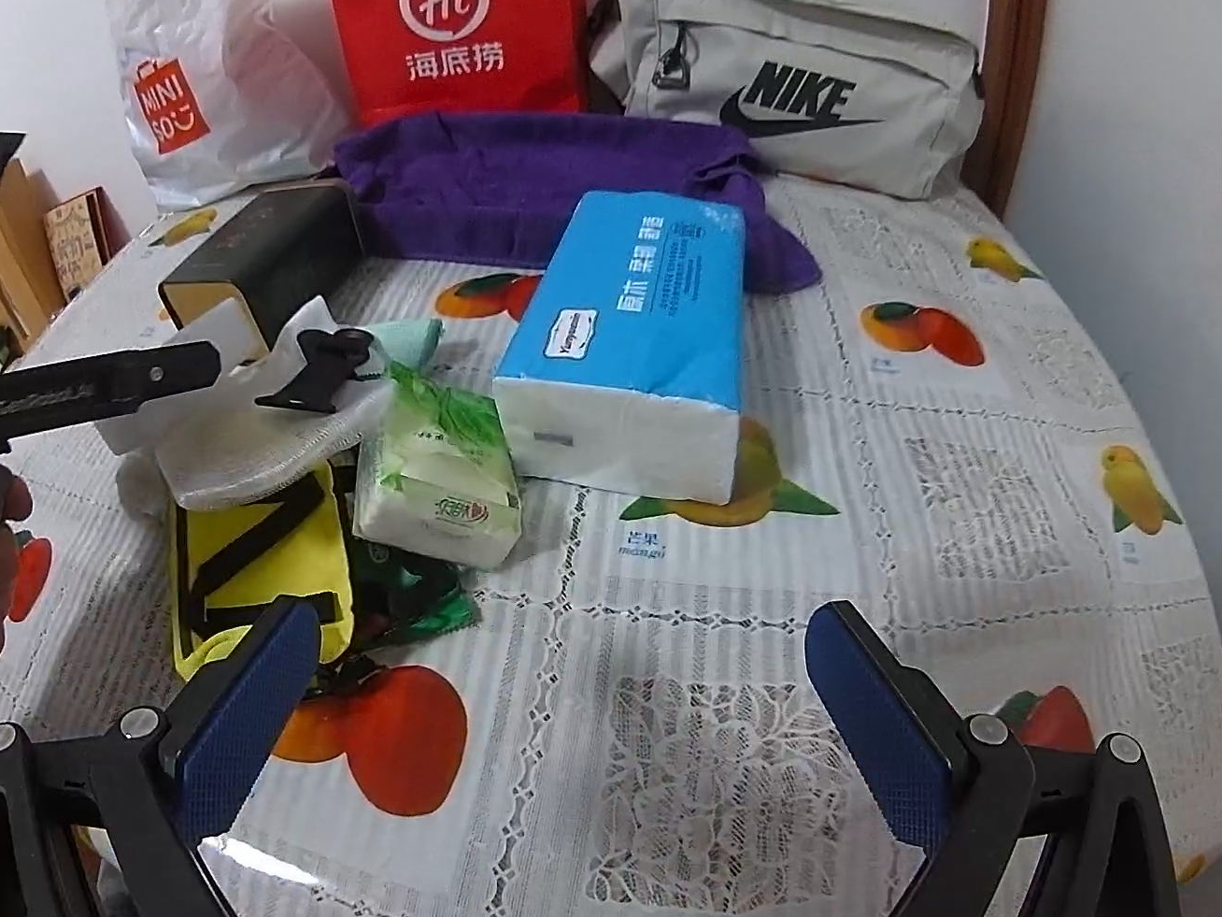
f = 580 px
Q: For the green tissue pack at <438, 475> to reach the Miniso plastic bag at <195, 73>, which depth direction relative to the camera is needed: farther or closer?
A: Farther
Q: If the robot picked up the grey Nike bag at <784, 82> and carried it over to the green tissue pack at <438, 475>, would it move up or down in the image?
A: Down
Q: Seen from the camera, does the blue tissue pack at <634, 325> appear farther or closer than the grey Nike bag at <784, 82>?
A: Closer
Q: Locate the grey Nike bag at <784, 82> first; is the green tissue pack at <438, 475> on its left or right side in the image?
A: Left
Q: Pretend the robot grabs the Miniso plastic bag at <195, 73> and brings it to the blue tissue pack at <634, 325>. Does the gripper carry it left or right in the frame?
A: Right
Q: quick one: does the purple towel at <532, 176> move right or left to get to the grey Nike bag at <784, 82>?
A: Right
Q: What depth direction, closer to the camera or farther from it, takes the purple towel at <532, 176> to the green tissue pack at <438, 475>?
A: Closer
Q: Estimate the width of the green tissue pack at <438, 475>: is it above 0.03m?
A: Yes
